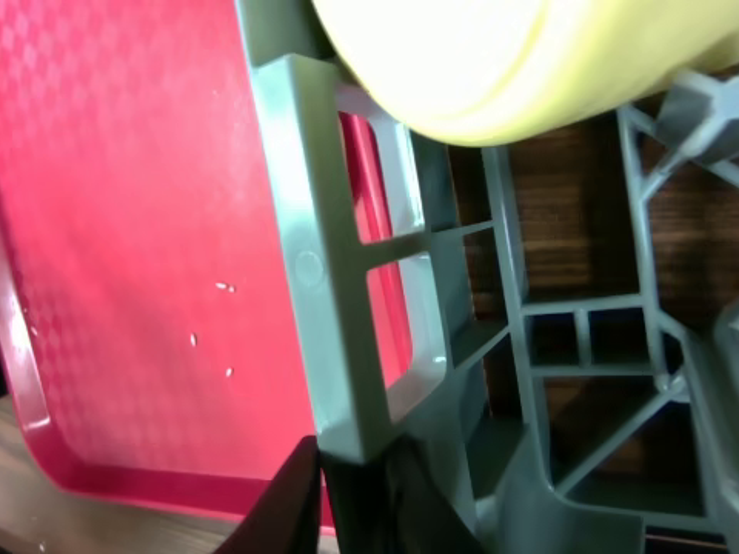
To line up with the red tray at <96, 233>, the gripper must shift left.
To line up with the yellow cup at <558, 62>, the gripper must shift right.
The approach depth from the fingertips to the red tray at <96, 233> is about 18.2cm.
